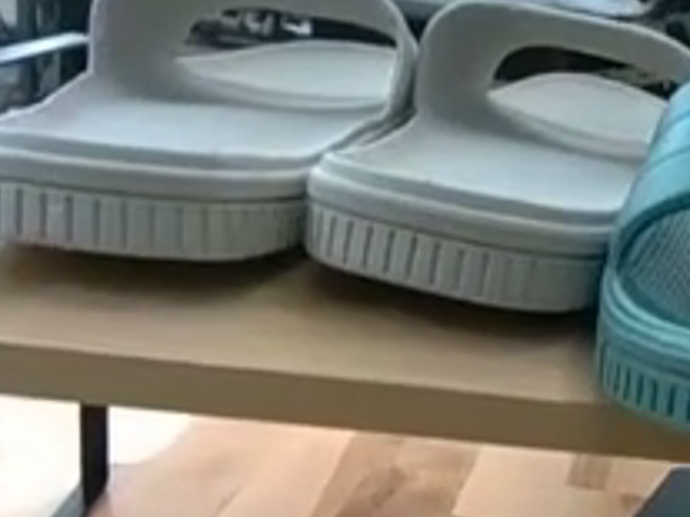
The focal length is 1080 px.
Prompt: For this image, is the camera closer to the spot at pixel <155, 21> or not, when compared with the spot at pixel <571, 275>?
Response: No.

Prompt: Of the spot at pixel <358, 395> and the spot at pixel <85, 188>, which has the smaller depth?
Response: The spot at pixel <358, 395>.

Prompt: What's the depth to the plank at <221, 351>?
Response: 28.8 cm.

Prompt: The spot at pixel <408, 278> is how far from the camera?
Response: 30.3 cm.

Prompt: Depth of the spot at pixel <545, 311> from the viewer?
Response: 29.2 cm.

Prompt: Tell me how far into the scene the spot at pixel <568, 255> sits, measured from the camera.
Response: 28.9 cm.

